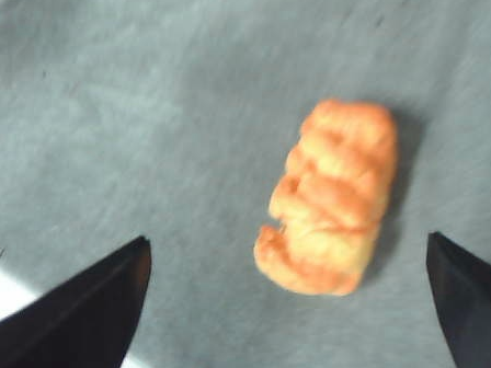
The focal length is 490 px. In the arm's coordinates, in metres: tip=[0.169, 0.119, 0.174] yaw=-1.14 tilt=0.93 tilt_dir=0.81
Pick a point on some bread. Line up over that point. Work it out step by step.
Bread: pixel (331, 195)
Where the gripper would land: (425, 318)
Error right in the picture ≈ -0.032 m
Error up in the picture ≈ 0.057 m
Picture right, in the arm's axes = (cos(yaw), sin(yaw)) = (cos(-1.14), sin(-1.14)) = (0.418, -0.909)
Picture up, in the arm's axes = (-sin(yaw), cos(yaw)) = (0.909, 0.418)
Move = error right × picture right + error up × picture up = -0.032 × (0.418, -0.909) + 0.057 × (0.909, 0.418) = (0.038, 0.053) m
Goal = tip + move = (0.169, 0.119) + (0.038, 0.053) = (0.207, 0.172) m
Distance to move = √(0.038² + 0.053²) = 0.065 m
Lined up before moving (within 0.02 m)? 0.065 ≥ 0.02, so no
